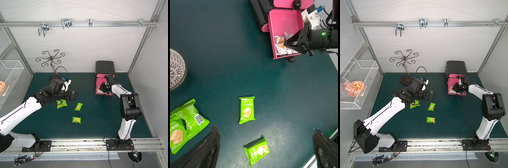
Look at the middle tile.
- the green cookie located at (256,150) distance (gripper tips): 24 cm.
